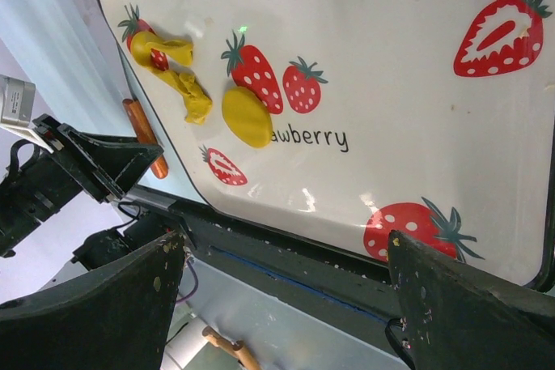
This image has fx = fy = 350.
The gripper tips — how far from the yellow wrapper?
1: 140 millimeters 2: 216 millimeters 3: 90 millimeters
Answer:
2
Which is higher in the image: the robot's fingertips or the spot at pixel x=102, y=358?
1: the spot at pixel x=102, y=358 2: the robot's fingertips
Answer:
2
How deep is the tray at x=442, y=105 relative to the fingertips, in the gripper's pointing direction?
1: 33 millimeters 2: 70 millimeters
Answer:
2
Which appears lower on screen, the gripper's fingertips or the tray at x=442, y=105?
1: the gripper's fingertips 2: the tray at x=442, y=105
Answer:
1
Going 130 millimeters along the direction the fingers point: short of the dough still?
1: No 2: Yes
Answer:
2
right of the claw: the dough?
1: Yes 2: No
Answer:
2
